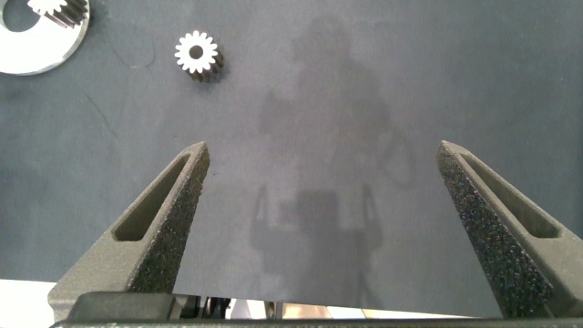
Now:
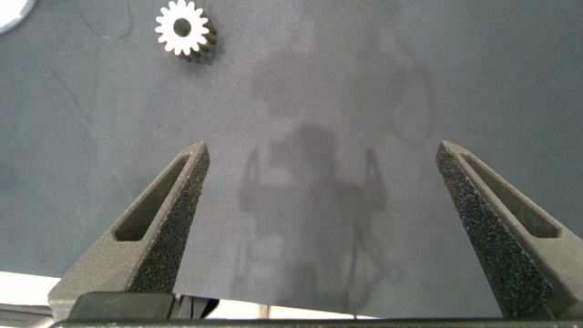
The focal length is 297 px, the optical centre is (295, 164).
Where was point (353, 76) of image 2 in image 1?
[339, 85]
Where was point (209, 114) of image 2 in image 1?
[218, 124]
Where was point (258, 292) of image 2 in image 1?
[265, 287]
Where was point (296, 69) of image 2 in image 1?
[290, 83]
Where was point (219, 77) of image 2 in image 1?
[226, 93]
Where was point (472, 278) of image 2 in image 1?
[469, 262]
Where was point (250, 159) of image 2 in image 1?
[253, 161]
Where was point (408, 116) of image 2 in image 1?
[389, 115]
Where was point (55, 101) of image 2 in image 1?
[87, 121]
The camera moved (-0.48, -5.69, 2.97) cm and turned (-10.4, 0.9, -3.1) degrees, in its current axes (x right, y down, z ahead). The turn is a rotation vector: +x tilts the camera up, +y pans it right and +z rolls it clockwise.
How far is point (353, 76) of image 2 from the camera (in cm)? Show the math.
In image 1: (339, 85)
Lens distortion: small
Corrected for the turn = (339, 85) rotated by (10.4, -0.9, 3.1) degrees = (343, 27)
Shift in y = 27 - 76 = -49 px
Pixels from centre = 27 - 164 = -137 px
Depth = (focal length * move down - pixels from centre * move ahead) / shift = (297 * (-5.69) - (-137) * 2.97) / (-49) = (-1689.93 - (-406.89)) / (-49) = -1283.04 / (-49) = 26.2 cm
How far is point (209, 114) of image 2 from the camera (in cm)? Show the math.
In image 1: (218, 124)
Lens distortion: small
Corrected for the turn = (218, 124) rotated by (10.4, -0.9, 3.1) degrees = (213, 62)
Shift in y = 62 - 114 = -52 px
Pixels from centre = 62 - 164 = -102 px
Depth = (focal length * move down - pixels from centre * move ahead) / shift = (297 * (-5.69) - (-102) * 2.97) / (-52) = (-1689.93 - (-302.94)) / (-52) = -1386.99 / (-52) = 26.7 cm
